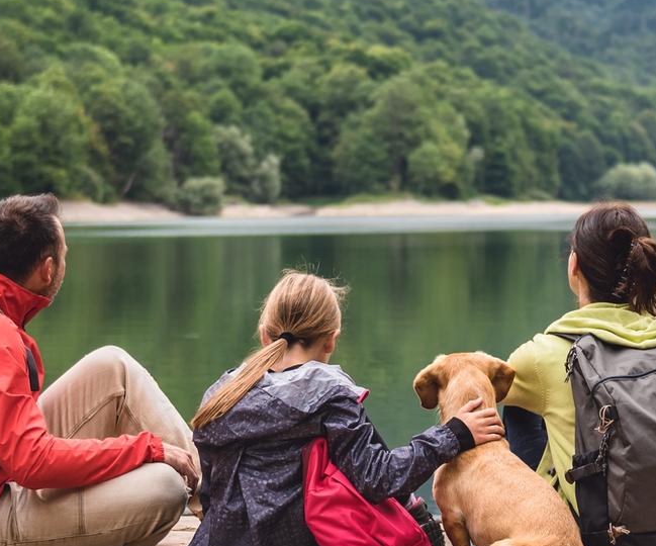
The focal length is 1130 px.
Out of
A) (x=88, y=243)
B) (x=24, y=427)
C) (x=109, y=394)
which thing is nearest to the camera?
(x=24, y=427)

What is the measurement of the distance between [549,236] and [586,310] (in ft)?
164

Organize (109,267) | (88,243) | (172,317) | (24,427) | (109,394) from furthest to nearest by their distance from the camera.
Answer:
(88,243), (109,267), (172,317), (109,394), (24,427)

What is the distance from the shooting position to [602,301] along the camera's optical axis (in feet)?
12.0

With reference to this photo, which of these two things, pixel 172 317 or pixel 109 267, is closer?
pixel 172 317

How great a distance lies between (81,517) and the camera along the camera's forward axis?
11.3 ft

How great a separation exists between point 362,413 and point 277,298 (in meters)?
0.44

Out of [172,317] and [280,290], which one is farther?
[172,317]

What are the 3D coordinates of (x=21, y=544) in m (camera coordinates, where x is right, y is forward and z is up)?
(-0.96, 3.47, -0.85)

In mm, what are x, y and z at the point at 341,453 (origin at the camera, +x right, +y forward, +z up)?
(39, 3276, -527)

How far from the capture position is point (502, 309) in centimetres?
2044

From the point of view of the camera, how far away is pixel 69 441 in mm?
3289

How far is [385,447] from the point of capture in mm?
3360

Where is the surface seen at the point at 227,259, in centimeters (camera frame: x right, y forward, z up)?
(-305, 3436, 42)

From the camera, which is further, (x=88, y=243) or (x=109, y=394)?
(x=88, y=243)

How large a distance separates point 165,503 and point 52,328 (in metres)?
14.9

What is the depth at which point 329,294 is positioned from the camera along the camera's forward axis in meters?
3.45

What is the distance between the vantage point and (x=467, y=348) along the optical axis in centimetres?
1560

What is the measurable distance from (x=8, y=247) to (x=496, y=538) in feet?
5.53

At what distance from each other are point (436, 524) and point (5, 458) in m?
1.54

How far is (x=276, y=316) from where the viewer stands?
11.4ft

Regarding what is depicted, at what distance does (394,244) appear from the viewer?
146 feet

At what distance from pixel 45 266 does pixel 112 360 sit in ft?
1.47
